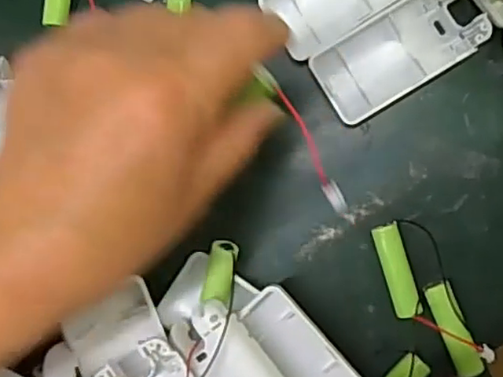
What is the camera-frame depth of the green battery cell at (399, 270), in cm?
31.9
